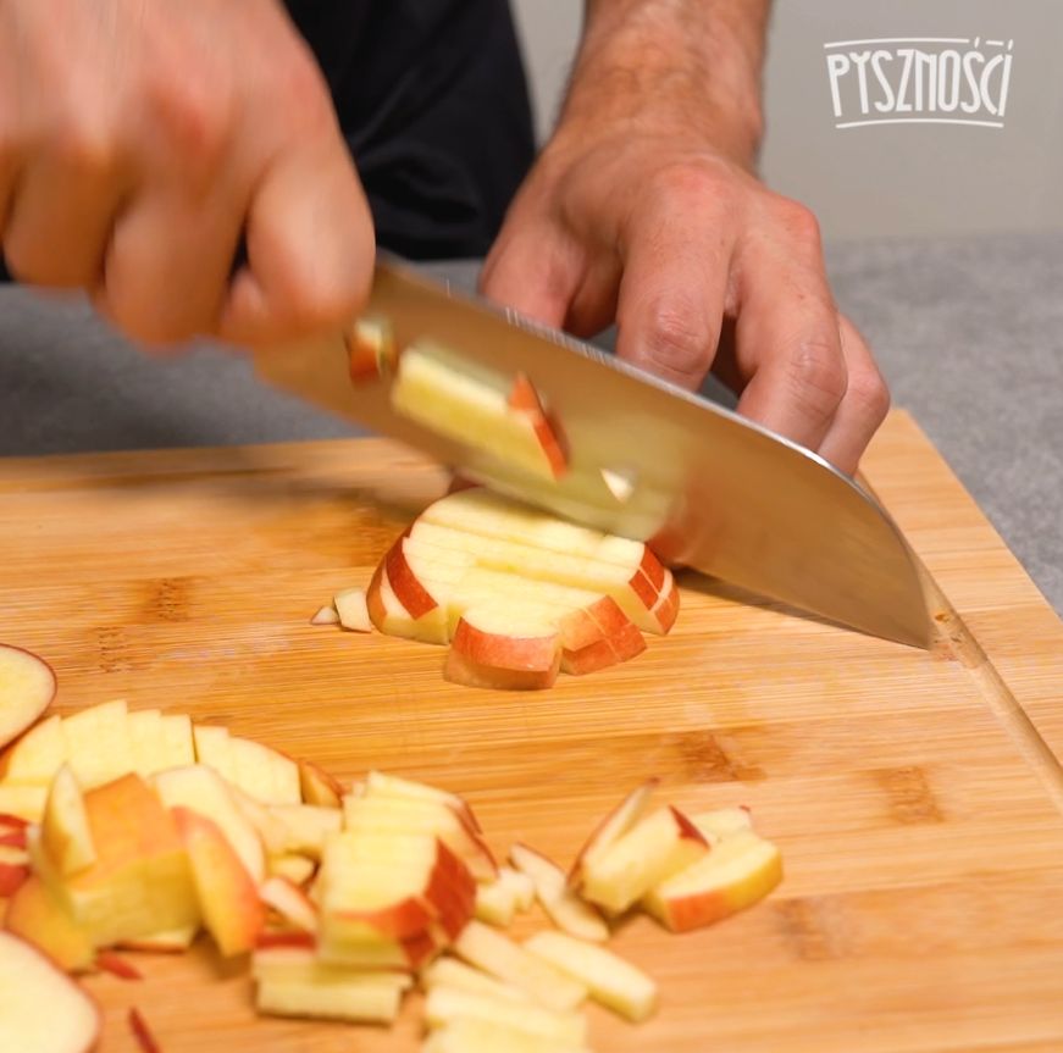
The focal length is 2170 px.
| the apple chunk seen at (718, 884) major axis length | 2.9 centimeters. |
| farther object (the apple chunk seen at (718, 884) | the chopped apple piece seen at (476, 409)) | The chopped apple piece. |
| larger object (the pile of chopped apple seen at (513, 594) vs the chopped apple piece seen at (476, 409)) | The pile of chopped apple. |
| true width of the chef's knife | 3.9 centimeters. |
| the pile of chopped apple seen at (513, 594) distance from lens | 54.0 centimeters. |
| dist the chef's knife seen at (642, 460) to the pile of chopped apple seen at (513, 594) | 4.6 centimeters. |
